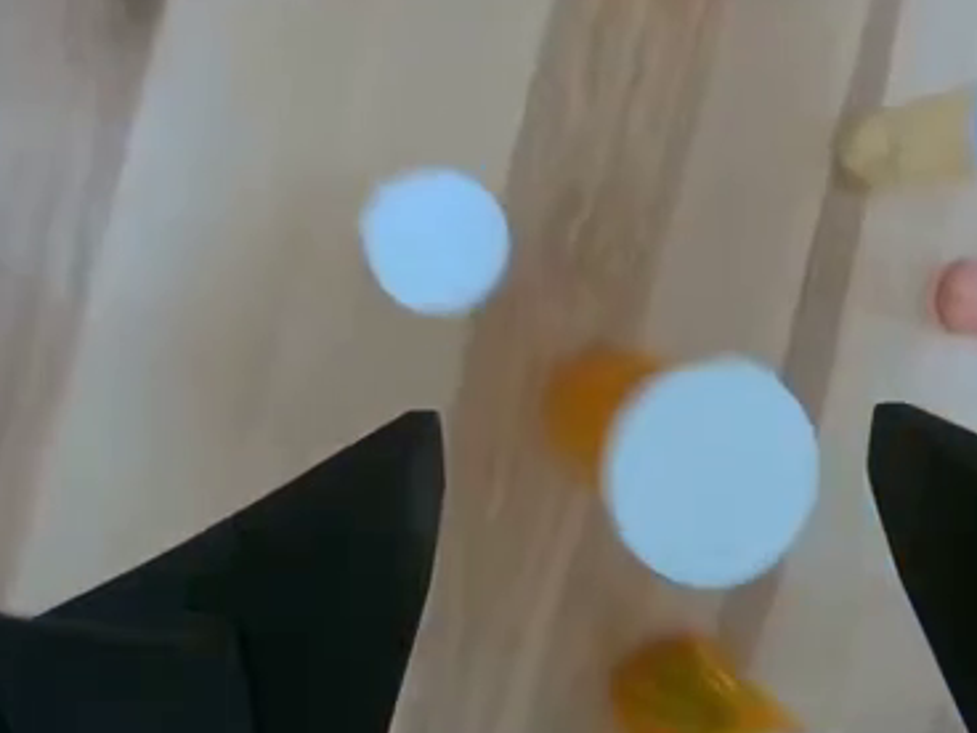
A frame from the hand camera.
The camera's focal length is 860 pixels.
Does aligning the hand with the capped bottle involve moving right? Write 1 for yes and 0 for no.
1
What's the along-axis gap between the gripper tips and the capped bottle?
5.2 cm.
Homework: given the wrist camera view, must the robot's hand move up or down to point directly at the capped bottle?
Down.
